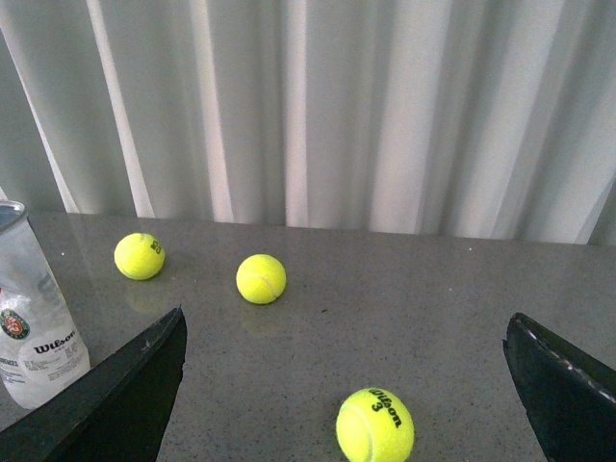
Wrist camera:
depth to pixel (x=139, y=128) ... 25.3 inches
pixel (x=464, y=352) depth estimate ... 18.1 inches
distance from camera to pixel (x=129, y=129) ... 25.0 inches
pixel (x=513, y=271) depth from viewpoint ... 24.3 inches
